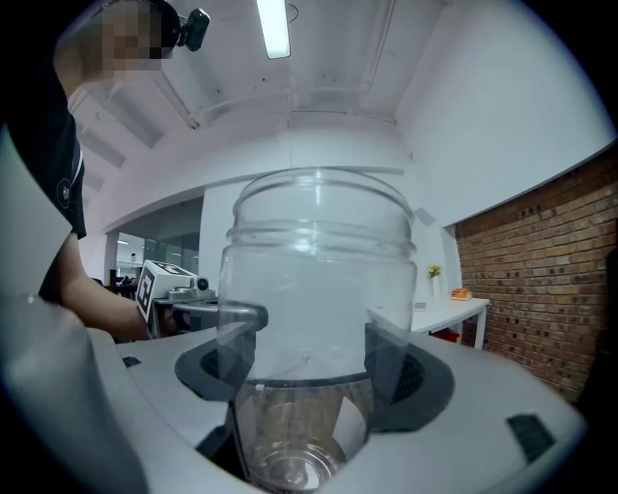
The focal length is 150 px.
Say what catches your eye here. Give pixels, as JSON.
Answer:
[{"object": "clear plastic cup", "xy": [313, 290]}]

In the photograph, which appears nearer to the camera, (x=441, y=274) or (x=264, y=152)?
(x=441, y=274)

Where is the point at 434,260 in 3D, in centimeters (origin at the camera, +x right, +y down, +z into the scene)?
(125.5, 12.3, 120.3)

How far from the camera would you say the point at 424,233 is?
127.4 cm

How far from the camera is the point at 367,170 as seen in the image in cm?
136.6

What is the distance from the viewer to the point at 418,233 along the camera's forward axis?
127.5cm

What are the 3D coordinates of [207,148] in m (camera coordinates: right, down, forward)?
(-1.322, -1.306, 1.433)

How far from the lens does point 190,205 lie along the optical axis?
2.540 meters

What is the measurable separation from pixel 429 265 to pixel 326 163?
1455 mm

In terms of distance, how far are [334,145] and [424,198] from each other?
42.55 inches

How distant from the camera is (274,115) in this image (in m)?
1.473

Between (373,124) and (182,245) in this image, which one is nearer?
(373,124)

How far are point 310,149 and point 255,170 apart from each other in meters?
0.621

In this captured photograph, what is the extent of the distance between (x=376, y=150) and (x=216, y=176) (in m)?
1.794

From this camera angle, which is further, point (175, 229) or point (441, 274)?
point (175, 229)

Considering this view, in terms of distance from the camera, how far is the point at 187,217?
251.3 centimetres

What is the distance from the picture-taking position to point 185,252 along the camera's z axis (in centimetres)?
268.9

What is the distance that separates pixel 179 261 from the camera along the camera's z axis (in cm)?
264.6
